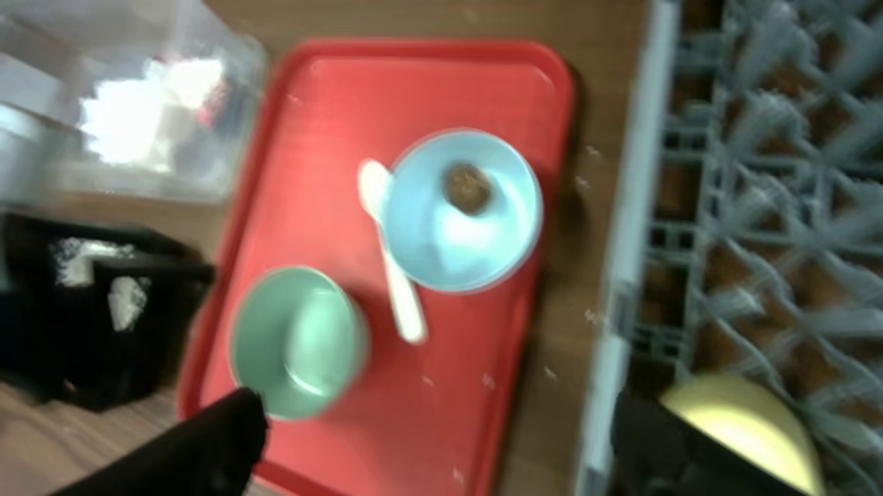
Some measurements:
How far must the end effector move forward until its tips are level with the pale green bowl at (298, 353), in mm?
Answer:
about 249 millimeters
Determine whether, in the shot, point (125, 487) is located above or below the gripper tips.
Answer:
below
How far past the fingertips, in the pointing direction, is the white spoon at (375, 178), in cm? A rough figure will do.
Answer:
about 31 centimeters
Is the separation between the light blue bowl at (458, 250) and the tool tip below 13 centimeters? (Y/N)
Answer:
N
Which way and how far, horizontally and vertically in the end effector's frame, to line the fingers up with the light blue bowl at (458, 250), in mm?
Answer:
16 millimeters to the right, 82 millimeters down
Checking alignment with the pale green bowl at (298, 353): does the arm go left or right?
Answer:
left
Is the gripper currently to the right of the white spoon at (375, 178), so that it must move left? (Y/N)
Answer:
Y
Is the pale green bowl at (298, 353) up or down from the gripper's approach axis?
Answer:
down
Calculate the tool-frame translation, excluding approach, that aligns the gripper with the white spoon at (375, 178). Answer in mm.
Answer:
56 millimeters to the left, 37 millimeters down
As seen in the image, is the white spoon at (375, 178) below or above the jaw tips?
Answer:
above
